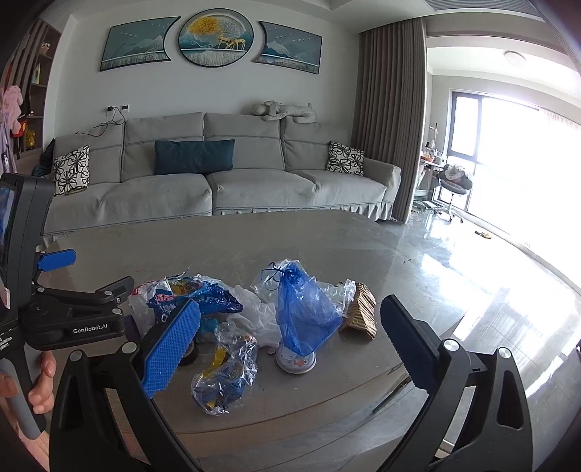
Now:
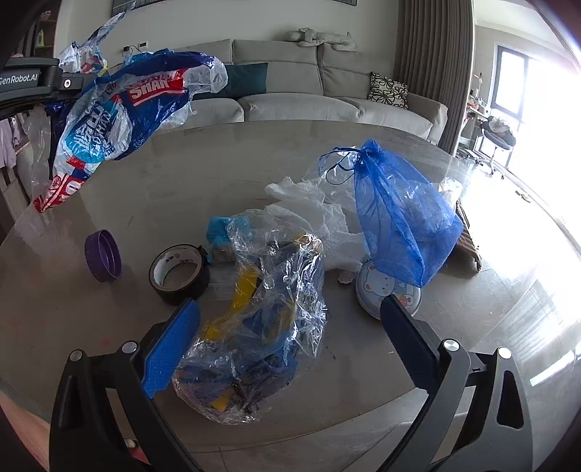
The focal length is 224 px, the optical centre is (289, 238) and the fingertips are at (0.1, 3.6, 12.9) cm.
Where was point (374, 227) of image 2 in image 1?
[284, 323]
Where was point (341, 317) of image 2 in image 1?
[268, 370]
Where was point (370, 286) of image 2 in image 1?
[282, 355]
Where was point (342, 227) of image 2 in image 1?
[272, 320]
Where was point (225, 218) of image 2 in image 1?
[204, 320]
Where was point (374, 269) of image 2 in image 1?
[285, 346]
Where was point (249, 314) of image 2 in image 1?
[223, 368]
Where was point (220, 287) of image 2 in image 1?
[204, 355]
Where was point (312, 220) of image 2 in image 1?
[252, 319]
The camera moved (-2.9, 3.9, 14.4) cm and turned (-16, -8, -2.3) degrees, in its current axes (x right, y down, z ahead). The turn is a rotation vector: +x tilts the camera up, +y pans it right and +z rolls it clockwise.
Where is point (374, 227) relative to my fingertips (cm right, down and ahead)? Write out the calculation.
Same point in image 1: (284, 323)
Lens distortion: too large to triangulate
Estimated depth ≈ 14.8 cm
Right of the camera ≈ 5.9 cm
Down from the camera ≈ -0.8 cm
From the fingertips = (right, down, depth) - fingertips = (5.9, -0.8, 14.8) - (0.1, 3.6, 12.9) = (5.8, -4.4, 1.9) cm
Between the fingers? no
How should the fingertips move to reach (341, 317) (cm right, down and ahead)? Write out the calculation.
Same point in image 1: (268, 370)
Lens distortion: too large to triangulate
Estimated depth ≈ 13.6 cm
Right of the camera ≈ 3.3 cm
Down from the camera ≈ 5.1 cm
From the fingertips = (right, down, depth) - fingertips = (3.3, 5.1, 13.6) - (0.1, 3.6, 12.9) = (3.2, 1.5, 0.7) cm
Between the fingers? maybe
